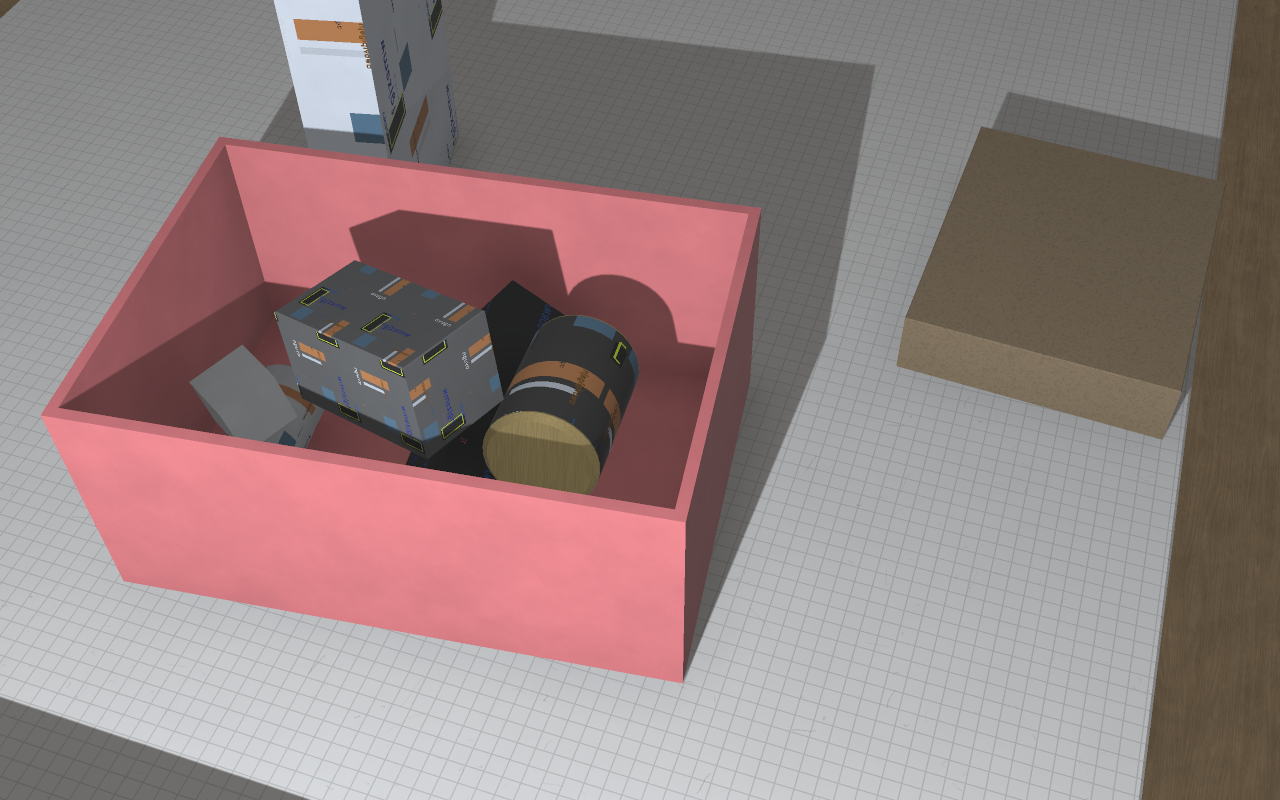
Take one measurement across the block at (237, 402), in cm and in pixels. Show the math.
True span ≈ 4.6 cm
Edge pixels: (214, 419), (274, 377)
Span in the image = sqrt((274 - 214)^2 + (419 - 377)^2) = 73 px
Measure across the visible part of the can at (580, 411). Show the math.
True span ≈ 7.1 cm
Edge pixels: (510, 384), (618, 426)
Span in the image = sqrt((618 - 510)^2 + (426 - 384)^2) = 116 px
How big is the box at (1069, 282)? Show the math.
True span ≈ 19.5 cm
Edge pixels: (932, 251), (1198, 312)
Span in the image = sqrt((1198 - 932)^2 + (312 - 251)^2) = 273 px
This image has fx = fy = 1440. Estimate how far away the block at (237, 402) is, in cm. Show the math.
Distance = focal length * true span / span in the image = 1440 * 4.6 / 73 = 90.7 cm
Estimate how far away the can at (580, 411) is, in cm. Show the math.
Distance = focal length * true span / span in the image = 1440 * 7.1 / 116 = 88.1 cm
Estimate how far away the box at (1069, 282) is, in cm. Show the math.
Distance = focal length * true span / span in the image = 1440 * 19.5 / 273 = 102.9 cm
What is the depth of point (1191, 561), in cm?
209.7
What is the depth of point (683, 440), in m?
1.031
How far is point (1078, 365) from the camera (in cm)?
100.8
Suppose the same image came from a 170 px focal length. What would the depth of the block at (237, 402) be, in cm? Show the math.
Distance = focal length * true span / span in the image = 170 * 4.6 / 73 = 10.7 cm
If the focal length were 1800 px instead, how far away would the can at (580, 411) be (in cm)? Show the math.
Distance = focal length * true span / span in the image = 1800 * 7.1 / 116 = 110.2 cm
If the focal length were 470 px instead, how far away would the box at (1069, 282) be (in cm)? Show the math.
Distance = focal length * true span / span in the image = 470 * 19.5 / 273 = 33.6 cm
